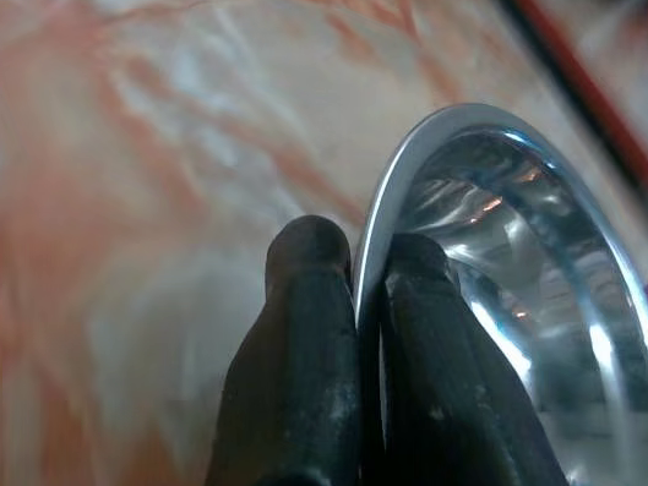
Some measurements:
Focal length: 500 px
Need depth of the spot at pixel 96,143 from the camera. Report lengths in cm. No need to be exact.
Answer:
Estimated at 17 cm.
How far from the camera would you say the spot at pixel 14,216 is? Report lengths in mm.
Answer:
138 mm.
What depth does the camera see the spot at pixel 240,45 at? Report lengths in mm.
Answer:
The camera is 243 mm from the spot at pixel 240,45.
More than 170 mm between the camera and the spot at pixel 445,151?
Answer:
nope
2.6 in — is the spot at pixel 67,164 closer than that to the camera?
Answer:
nope
